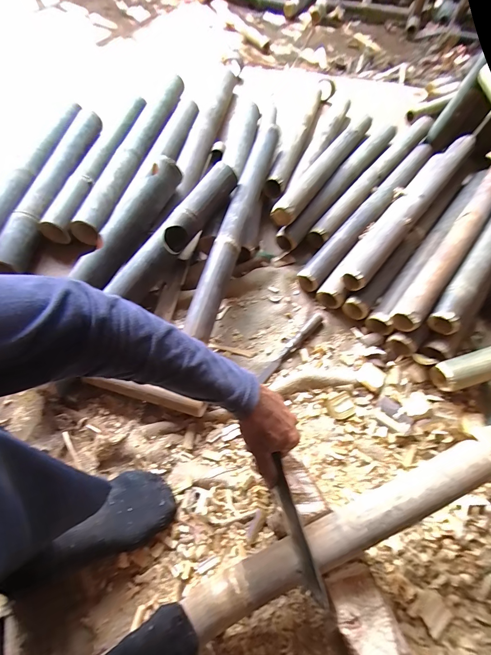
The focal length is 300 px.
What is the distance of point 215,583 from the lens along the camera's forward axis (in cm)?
40.7

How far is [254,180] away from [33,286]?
0.606 m

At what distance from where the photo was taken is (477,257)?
25.27 inches

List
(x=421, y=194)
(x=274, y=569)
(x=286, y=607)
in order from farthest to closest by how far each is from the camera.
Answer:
1. (x=421, y=194)
2. (x=286, y=607)
3. (x=274, y=569)

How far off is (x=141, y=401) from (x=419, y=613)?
1.776ft

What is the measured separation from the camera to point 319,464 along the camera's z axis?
0.537 metres

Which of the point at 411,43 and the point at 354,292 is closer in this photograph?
the point at 354,292

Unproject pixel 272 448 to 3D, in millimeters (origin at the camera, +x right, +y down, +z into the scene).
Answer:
(36, 162, 406)

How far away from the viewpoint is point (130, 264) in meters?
0.620

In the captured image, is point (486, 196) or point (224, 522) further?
point (486, 196)

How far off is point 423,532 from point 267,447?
1.041 feet

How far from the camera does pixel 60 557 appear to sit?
1.336 ft

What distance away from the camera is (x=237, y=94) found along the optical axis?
104.3 centimetres

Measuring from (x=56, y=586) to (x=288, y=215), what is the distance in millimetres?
771

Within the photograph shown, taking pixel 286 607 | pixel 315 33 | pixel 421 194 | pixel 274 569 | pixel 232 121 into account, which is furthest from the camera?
pixel 315 33

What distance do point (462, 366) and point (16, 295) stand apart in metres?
0.680

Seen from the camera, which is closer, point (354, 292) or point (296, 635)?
point (296, 635)

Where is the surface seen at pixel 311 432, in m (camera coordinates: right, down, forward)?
(0.123, 0.195, 0.564)

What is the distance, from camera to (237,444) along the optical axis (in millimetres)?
549

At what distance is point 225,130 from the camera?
102.1 centimetres

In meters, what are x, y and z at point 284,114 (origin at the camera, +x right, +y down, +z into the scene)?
(0.130, -0.718, 1.022)

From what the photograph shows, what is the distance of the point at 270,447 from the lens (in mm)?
404

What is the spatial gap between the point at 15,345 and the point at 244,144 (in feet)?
2.770
